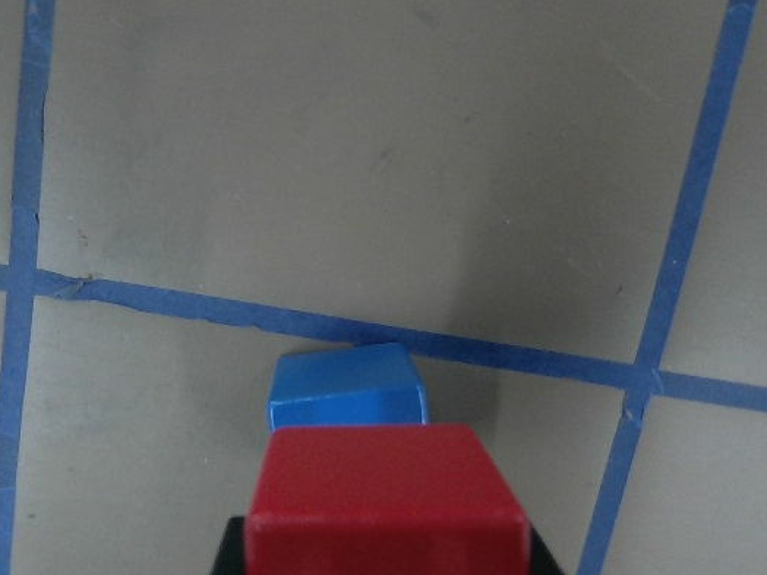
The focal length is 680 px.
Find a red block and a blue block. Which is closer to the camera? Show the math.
Red block: at (388, 533), depth ≈ 12.2 cm
Blue block: at (369, 385), depth ≈ 21.3 cm
Compare the depths: 12.2 < 21.3
Closer to the camera: red block
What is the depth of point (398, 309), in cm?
25.5
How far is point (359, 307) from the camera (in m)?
0.254
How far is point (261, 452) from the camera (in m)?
0.266
